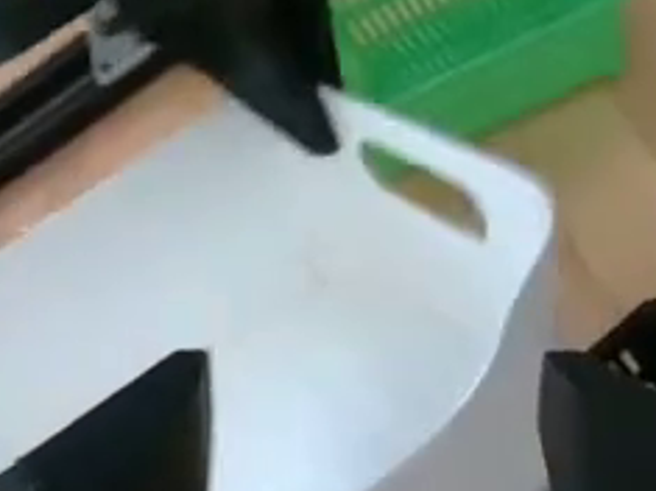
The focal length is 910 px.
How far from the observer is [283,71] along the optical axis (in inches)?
10.47

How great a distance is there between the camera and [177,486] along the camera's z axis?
8.3cm

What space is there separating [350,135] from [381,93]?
21.4 cm

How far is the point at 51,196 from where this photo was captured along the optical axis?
590 mm

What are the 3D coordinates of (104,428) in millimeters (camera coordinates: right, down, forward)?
(-20, 16, 80)

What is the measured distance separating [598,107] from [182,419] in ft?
1.19

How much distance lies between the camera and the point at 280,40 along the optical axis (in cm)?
26.4

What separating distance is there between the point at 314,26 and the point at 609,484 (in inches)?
8.15

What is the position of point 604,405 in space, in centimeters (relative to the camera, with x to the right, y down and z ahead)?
(2.7, 1.6, 9.1)

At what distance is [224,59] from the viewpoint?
0.27 m

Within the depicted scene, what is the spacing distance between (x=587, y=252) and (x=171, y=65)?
0.32 meters

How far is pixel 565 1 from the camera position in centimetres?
43.9

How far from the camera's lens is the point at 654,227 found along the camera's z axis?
0.37 metres

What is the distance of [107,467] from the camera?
7.2 centimetres

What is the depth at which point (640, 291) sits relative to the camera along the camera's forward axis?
36.4 centimetres

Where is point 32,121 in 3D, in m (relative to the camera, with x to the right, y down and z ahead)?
(-0.204, -0.086, 0.616)
